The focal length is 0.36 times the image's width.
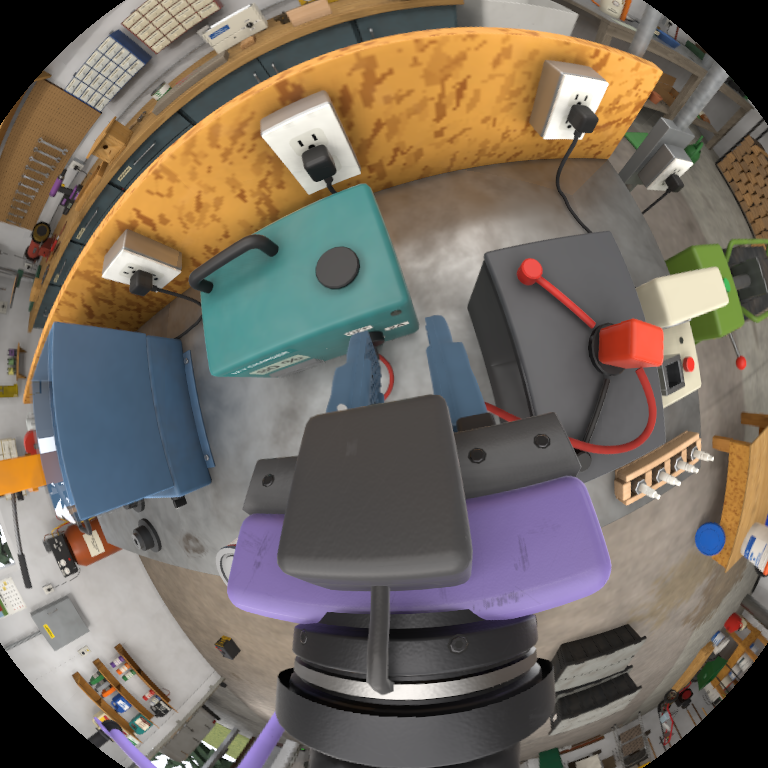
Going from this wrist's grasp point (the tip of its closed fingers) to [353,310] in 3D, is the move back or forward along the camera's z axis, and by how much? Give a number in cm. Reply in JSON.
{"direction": "forward", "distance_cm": 6.7}

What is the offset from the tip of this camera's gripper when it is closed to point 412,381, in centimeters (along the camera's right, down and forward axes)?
(2.6, 1.9, 19.8)

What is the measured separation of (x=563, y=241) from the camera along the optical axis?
0.169 meters

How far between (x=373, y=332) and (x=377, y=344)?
2.1cm

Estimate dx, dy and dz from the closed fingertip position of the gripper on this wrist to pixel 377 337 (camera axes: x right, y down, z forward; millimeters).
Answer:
(-16, -24, 118)

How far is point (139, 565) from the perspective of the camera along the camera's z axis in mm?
1736

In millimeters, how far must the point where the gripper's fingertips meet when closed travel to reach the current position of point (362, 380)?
48

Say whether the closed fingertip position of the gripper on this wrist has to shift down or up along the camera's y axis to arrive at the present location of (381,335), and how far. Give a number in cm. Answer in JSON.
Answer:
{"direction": "up", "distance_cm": 2.6}

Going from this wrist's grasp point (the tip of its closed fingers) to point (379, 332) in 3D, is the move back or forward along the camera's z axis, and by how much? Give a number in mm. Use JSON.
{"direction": "forward", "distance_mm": 122}

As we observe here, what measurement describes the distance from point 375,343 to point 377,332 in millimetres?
13

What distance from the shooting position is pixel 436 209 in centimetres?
34.4

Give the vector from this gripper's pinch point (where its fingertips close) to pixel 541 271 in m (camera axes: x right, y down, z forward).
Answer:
(0.098, -0.055, 0.004)

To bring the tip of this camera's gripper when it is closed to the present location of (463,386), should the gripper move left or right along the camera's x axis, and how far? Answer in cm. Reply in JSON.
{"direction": "right", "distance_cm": 1.9}

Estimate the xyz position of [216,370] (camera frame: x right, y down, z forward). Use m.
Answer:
(-0.174, -0.014, 0.254)

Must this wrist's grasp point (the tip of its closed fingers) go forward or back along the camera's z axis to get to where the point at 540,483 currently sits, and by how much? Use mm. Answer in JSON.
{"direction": "back", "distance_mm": 100}

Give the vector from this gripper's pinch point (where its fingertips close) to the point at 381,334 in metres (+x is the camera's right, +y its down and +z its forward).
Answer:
(-0.013, -0.028, 0.123)

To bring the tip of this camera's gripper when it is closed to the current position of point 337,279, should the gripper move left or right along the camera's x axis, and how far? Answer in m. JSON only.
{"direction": "left", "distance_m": 0.049}

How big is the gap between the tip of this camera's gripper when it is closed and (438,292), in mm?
222

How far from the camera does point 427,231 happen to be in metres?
0.347

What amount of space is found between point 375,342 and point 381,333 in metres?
0.012
